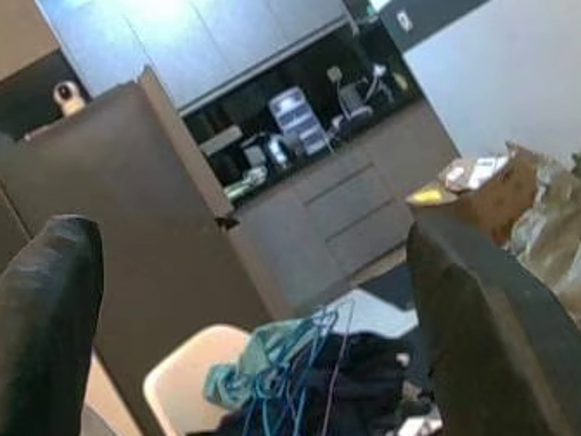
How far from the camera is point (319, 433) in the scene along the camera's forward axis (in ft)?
3.740

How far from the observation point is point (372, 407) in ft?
3.775

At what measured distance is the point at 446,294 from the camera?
0.306ft

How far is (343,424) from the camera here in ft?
3.748

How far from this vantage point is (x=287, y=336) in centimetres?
129.9

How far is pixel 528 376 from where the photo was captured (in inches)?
3.00

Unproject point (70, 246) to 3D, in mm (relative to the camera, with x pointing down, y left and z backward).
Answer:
(4, 29, -90)

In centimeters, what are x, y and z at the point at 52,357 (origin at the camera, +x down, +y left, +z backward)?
(1.5, 2.5, -7.4)

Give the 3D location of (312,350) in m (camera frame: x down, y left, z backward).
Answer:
(0.223, -0.033, -1.247)

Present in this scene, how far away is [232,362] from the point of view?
1.351m

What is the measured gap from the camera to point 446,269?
93 mm

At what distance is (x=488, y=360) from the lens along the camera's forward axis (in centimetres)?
8.3
